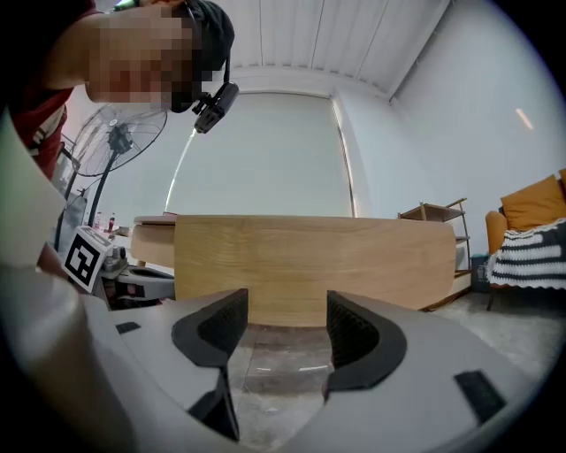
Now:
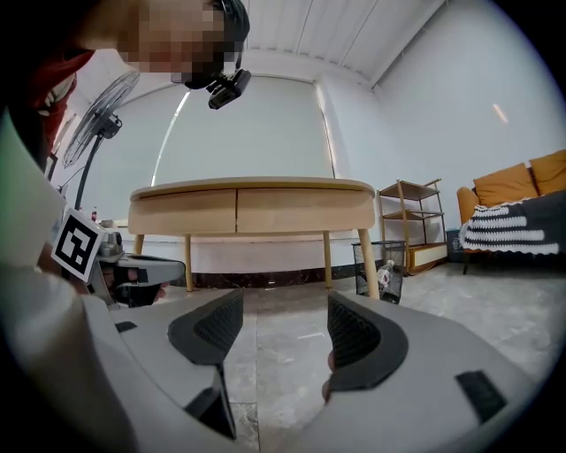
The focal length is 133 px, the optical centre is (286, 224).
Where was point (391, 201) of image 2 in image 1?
[413, 224]
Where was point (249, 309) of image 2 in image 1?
[246, 341]
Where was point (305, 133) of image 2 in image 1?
[321, 151]
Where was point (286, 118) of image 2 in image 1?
[302, 135]
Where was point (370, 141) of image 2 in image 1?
[390, 158]
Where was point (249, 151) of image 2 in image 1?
[263, 170]
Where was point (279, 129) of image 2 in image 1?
[295, 147]
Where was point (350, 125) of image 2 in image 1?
[368, 141]
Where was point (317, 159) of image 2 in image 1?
[333, 179]
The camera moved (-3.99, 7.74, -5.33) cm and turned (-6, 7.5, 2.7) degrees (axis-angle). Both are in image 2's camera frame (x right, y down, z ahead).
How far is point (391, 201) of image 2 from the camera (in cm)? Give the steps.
In image 1: (413, 224)
Lens distortion: too large to triangulate
Estimated depth ≈ 107.9 cm
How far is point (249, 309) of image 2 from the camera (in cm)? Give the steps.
In image 1: (246, 341)
Lens distortion: too large to triangulate
Estimated depth ≈ 50.7 cm
